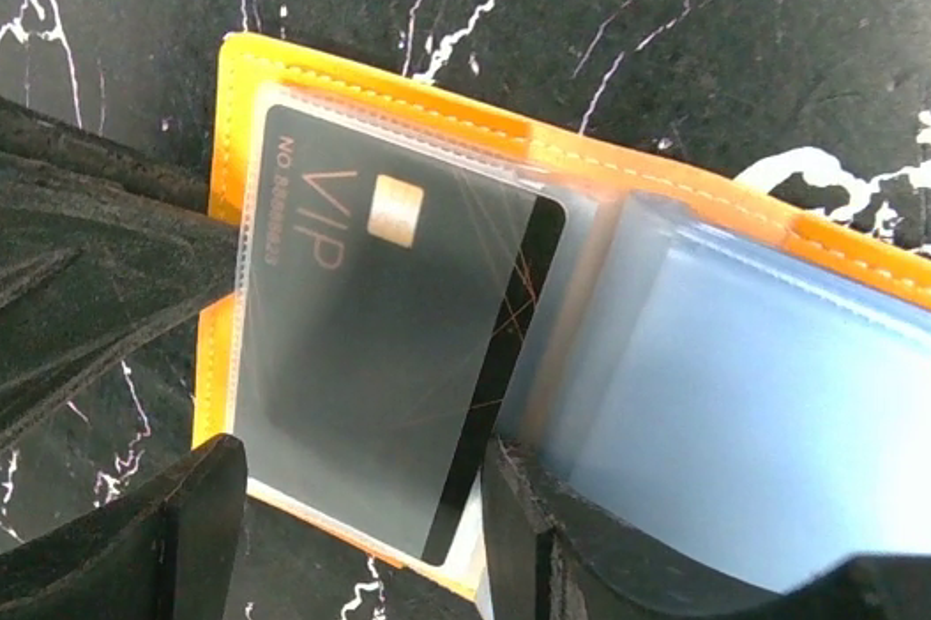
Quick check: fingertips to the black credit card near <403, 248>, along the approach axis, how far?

0.016 m in the pointing direction.

